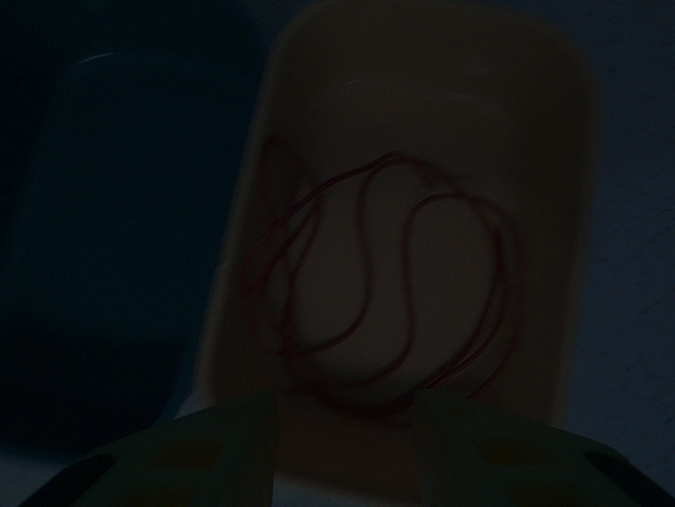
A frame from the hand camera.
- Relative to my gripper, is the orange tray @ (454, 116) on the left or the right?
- right
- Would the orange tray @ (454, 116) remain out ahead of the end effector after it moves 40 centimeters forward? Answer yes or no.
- no
